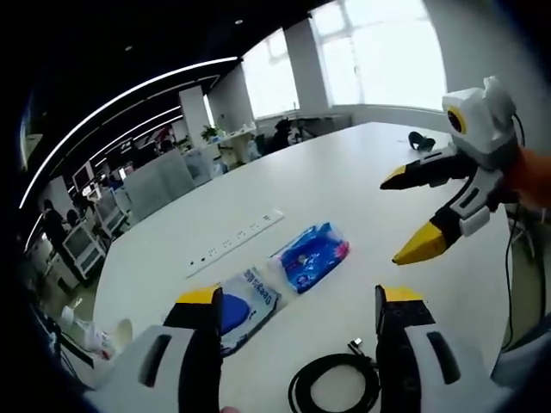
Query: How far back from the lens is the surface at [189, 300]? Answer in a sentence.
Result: In this image, the depth of the surface at [189, 300] is roughly 8.3 centimeters.
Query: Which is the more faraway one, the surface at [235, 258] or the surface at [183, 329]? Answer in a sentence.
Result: Looking at the surface at [235, 258] and the surface at [183, 329], the one further back is the surface at [235, 258].
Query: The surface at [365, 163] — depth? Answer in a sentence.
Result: The camera is separated from the surface at [365, 163] by 67.1 centimeters.
